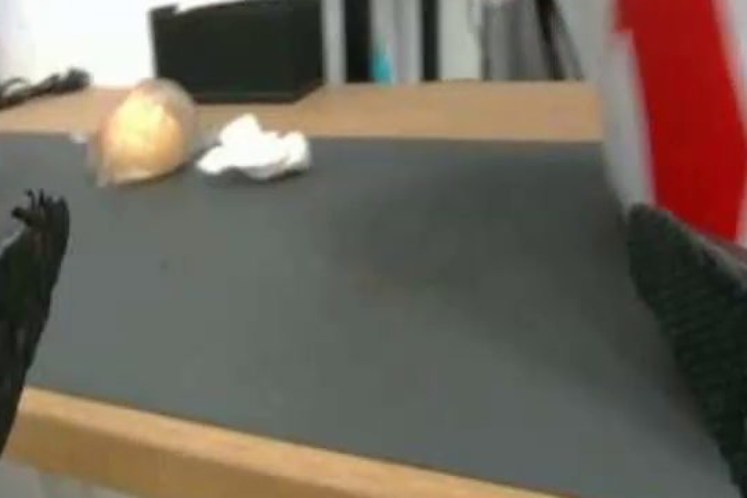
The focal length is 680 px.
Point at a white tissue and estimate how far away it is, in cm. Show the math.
Location: (249, 150)
Opposite edges: (252, 177), (257, 123)
Size in the image = √((257 - 252)² + (177 - 123)²) = 54 px
Real size ≈ 4.5 cm
Depth = focal length · real size / size in the image = 680 · 4.5 / 54 = 56.7 cm
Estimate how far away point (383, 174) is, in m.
0.521
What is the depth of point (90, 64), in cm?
109.4
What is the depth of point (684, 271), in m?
0.108
